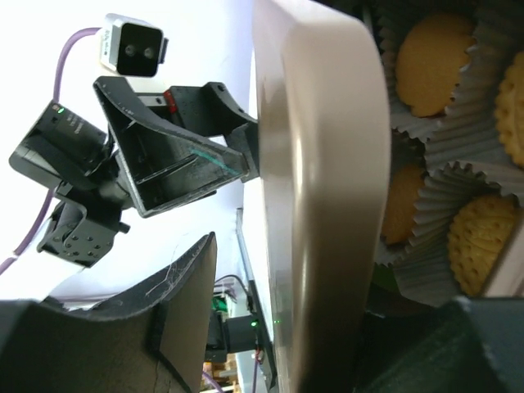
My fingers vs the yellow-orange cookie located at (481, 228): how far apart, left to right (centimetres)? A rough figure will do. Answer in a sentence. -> The left-right offset of the yellow-orange cookie located at (481, 228) with respect to the end effector is 8 cm right.
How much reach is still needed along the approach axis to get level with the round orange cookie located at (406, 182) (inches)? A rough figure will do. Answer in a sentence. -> The approach-axis offset between the TCP and the round orange cookie located at (406, 182) is 1 in.
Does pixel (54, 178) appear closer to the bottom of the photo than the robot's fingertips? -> No.
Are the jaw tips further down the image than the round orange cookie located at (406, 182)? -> Yes.
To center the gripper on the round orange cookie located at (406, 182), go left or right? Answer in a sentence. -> Measured against the claw, the round orange cookie located at (406, 182) lies right.
